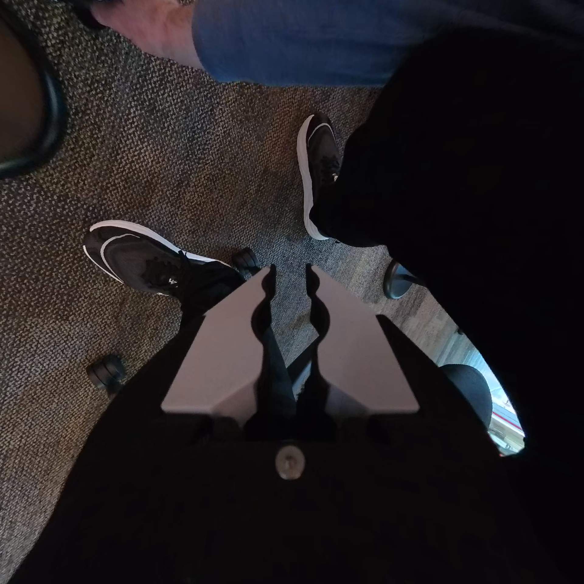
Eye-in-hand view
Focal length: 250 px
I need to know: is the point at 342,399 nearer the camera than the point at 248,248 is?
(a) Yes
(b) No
a
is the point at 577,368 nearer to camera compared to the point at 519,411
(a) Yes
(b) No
a
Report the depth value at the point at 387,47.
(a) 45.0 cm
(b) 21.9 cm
b
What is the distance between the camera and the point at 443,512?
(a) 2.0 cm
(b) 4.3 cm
b
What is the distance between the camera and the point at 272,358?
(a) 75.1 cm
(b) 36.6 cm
b
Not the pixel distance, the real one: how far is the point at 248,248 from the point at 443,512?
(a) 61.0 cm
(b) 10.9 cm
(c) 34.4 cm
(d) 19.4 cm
a
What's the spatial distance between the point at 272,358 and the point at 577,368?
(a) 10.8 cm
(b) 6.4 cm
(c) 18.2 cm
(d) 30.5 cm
d
